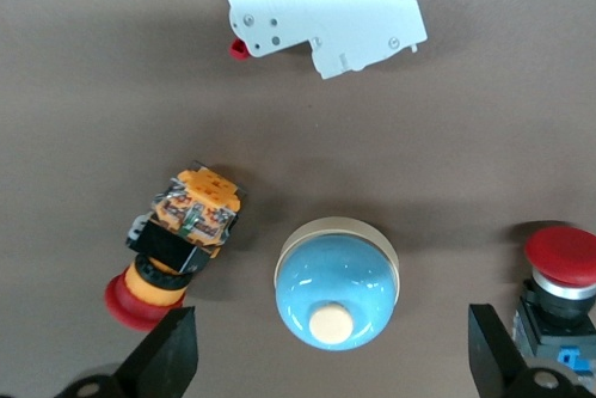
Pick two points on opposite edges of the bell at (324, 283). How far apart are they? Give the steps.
Physical size ≈ 6.0 cm
Endpoints: (274, 283), (399, 283)
Size in pixels = 399 - 274 = 125 px
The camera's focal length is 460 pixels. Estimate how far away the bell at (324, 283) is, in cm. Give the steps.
Distance from the camera = focal length * physical size / size in pixels = 460 * 6.0 / 125 = 22.1 cm
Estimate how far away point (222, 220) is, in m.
0.208
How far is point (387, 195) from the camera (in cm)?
23.0
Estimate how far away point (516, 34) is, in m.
0.204
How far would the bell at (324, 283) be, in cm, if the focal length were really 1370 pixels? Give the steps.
Distance from the camera = focal length * physical size / size in pixels = 1370 * 6.0 / 125 = 65.8 cm
